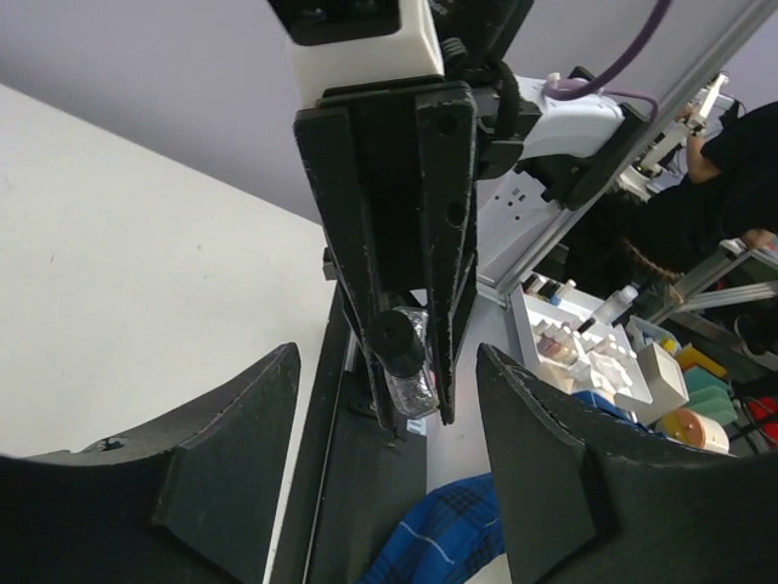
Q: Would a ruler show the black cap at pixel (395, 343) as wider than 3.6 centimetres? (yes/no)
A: no
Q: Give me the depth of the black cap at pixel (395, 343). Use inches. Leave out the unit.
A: 5.9
